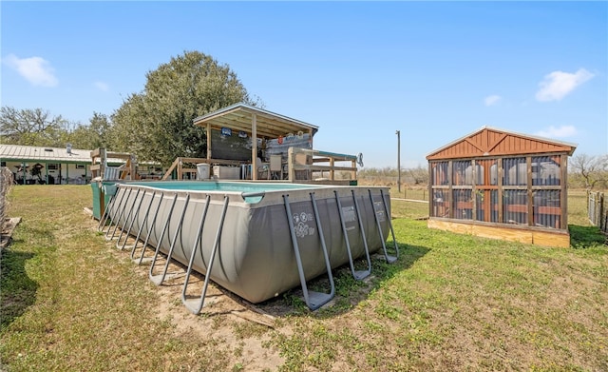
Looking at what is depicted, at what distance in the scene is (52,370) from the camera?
177cm

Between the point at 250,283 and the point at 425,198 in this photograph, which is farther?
the point at 425,198

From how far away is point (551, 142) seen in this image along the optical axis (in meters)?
5.45

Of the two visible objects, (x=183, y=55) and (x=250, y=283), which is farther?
(x=183, y=55)

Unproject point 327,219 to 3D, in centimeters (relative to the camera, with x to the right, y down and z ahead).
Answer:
(30, 42, 323)

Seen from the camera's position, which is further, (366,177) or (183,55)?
(366,177)

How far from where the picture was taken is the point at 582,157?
2409 centimetres

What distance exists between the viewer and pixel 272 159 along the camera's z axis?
28.8ft

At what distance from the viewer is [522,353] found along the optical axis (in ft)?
6.63

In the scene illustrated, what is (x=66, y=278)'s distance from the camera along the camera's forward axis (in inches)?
134

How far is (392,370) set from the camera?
1812mm

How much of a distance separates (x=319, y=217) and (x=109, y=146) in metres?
31.5

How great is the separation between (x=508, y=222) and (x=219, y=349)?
273 inches

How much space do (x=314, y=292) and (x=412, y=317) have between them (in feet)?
3.55

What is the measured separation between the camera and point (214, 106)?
1484 cm

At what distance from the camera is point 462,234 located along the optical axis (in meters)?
6.60

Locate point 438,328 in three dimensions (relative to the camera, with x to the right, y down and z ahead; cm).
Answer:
(124, 131, 233)

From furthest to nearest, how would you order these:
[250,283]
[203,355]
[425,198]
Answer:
[425,198], [250,283], [203,355]

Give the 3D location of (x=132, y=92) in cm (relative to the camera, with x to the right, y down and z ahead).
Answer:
(-1235, -670, 1820)

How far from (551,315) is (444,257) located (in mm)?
1891

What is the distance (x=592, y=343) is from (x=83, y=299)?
502 centimetres

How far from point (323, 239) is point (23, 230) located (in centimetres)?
697

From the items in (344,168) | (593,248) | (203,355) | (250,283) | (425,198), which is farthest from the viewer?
(425,198)
